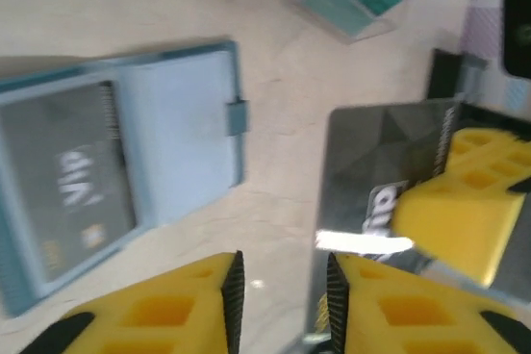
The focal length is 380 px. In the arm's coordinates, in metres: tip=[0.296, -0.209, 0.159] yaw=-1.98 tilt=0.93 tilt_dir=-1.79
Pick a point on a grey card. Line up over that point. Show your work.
Grey card: at (67, 158)
Where the gripper would land: (57, 160)
Error right in the picture ≈ 0.005 m
Error up in the picture ≈ -0.001 m
Picture right, in the arm's axes = (cos(yaw), sin(yaw)) = (cos(-1.98), sin(-1.98)) = (-0.398, -0.917)
Picture up, in the arm's axes = (-sin(yaw), cos(yaw)) = (0.917, -0.398)
Move = error right × picture right + error up × picture up = 0.005 × (-0.398, -0.917) + (-0.001) × (0.917, -0.398) = (-0.003, -0.004) m
Target = tip + move = (0.296, -0.209) + (-0.003, -0.004) = (0.293, -0.213) m
Length of the move = √((-0.003)² + (-0.004)²) = 0.005 m
Lined up already (within 0.02 m)? 0.005 < 0.02, so yes
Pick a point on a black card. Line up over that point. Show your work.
Black card: at (385, 148)
Where the gripper would land: (57, 160)
Error right in the picture ≈ 0.044 m
Error up in the picture ≈ 0.021 m
Picture right, in the arm's axes = (cos(yaw), sin(yaw)) = (cos(-1.98), sin(-1.98)) = (-0.398, -0.917)
Picture up, in the arm's axes = (-sin(yaw), cos(yaw)) = (0.917, -0.398)
Move = error right × picture right + error up × picture up = 0.044 × (-0.398, -0.917) + 0.021 × (0.917, -0.398) = (0.002, -0.049) m
Target = tip + move = (0.296, -0.209) + (0.002, -0.049) = (0.298, -0.258) m
Length of the move = √(0.002² + (-0.049)²) = 0.049 m
Lined up already (within 0.02 m)? 0.049 ≥ 0.02, so no
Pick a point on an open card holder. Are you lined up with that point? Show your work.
Open card holder: at (188, 129)
Where the gripper would land: (57, 160)
Error right in the picture ≈ 0.072 m
Error up in the picture ≈ -0.003 m
Picture right, in the arm's axes = (cos(yaw), sin(yaw)) = (cos(-1.98), sin(-1.98)) = (-0.398, -0.917)
Picture up, in the arm's axes = (-sin(yaw), cos(yaw)) = (0.917, -0.398)
Move = error right × picture right + error up × picture up = 0.072 × (-0.398, -0.917) + (-0.003) × (0.917, -0.398) = (-0.031, -0.065) m
Target = tip + move = (0.296, -0.209) + (-0.031, -0.065) = (0.265, -0.274) m
Length of the move = √((-0.031)² + (-0.065)²) = 0.072 m
Lined up (within 0.02 m)? 0.072 ≥ 0.02, so no
